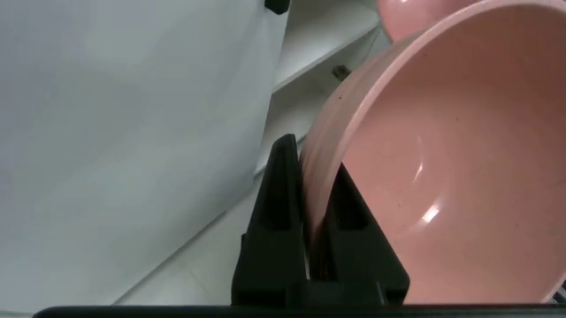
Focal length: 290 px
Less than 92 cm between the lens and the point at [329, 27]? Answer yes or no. Yes.
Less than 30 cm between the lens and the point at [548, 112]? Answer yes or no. Yes.
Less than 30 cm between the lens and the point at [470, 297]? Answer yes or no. Yes.
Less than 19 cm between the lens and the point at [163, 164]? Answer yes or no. No.
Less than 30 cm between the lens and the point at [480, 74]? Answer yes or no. Yes.
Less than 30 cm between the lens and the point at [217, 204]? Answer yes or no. No.
